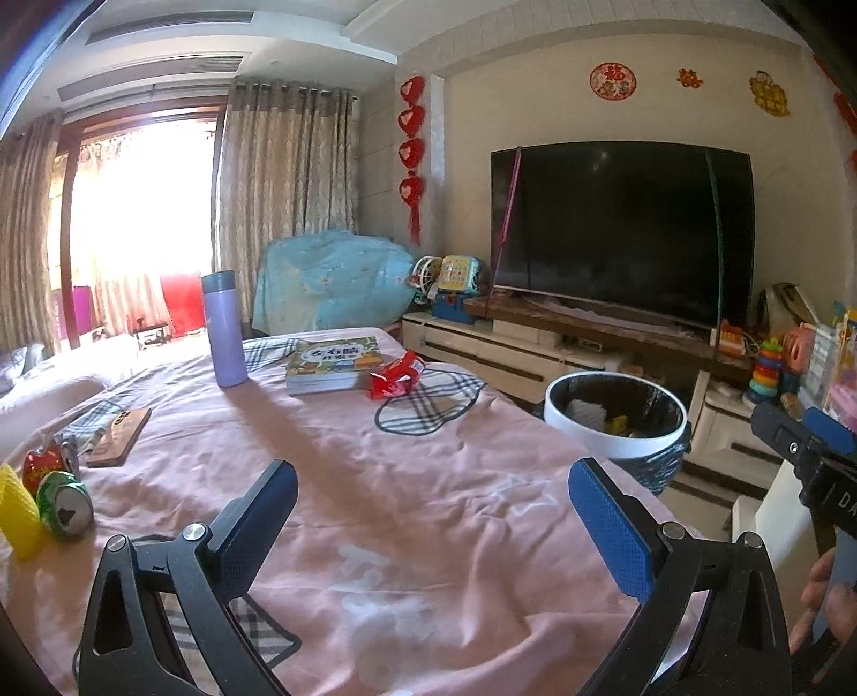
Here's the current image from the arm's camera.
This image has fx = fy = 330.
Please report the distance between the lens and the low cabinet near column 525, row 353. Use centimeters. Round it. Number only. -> 130
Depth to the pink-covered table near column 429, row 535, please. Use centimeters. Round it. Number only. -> 23
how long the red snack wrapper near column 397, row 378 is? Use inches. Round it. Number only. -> 3
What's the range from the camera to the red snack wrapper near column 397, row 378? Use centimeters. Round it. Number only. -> 43
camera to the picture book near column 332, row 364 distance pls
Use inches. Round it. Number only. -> 20
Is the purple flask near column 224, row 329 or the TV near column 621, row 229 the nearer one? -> purple flask
